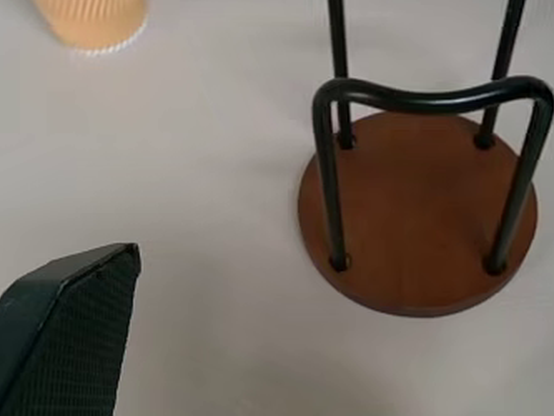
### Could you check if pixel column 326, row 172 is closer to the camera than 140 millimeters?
No

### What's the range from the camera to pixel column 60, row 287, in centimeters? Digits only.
7.7

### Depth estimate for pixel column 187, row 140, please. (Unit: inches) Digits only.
13.2

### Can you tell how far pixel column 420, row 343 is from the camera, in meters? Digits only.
0.266

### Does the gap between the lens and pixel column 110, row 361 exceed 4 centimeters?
Yes

